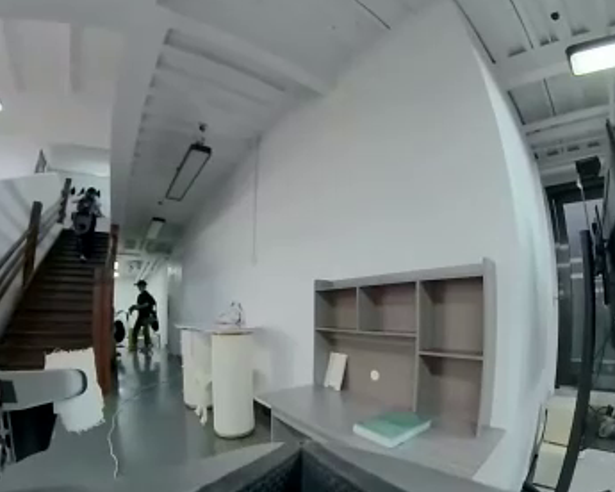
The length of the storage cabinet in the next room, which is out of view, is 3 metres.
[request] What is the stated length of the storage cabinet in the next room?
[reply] 3 metres
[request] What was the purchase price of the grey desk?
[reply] The price of the desk cannot be determined from the photo.
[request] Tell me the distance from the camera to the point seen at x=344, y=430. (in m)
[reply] The distance from the camera to the point seen at x=344, y=430 comes out to 0.79 m.
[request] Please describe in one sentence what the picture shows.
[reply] The picture shows an indoor space with white walls, a grey desk with a shelved hutch and a green book on it, a white cylindrical-legged counter, and a dark staircase on the left, with people in the background.
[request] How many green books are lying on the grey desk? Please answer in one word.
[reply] One
